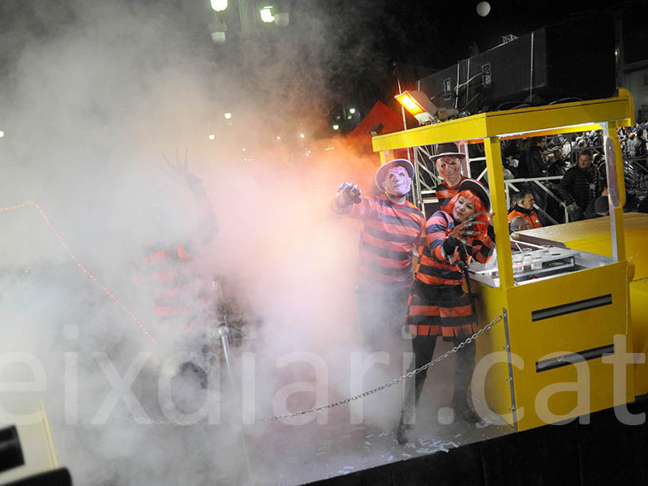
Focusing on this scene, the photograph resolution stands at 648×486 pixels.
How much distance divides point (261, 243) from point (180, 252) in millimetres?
2715

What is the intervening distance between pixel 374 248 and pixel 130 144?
2.54 meters

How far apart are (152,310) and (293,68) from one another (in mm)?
3871

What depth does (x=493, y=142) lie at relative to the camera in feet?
9.07

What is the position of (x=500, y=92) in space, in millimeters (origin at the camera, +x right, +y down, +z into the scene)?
(1183, -1011, 3182)

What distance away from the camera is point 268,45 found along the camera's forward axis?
18.6ft

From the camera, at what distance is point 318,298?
17.9 feet

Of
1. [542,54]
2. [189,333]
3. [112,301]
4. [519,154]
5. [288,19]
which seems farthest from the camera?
[519,154]

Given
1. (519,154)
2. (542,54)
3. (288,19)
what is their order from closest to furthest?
(542,54)
(288,19)
(519,154)

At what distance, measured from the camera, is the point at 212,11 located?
4442mm

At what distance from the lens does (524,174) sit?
7745 mm

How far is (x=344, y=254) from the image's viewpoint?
18.4ft

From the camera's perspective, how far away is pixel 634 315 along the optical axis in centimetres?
333

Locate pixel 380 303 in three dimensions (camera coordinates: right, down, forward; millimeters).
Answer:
(455, 483, 3806)

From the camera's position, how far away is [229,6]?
5309 millimetres

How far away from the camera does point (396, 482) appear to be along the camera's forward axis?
2.69 metres

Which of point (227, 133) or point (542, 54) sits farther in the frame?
point (227, 133)

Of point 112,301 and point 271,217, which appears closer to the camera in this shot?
point 112,301

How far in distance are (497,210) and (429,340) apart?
3.10 feet

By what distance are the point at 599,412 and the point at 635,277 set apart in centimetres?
123

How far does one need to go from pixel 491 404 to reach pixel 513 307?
784 mm

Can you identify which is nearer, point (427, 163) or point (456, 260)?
point (456, 260)

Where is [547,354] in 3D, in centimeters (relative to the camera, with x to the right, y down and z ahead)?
(139, 69, 296)
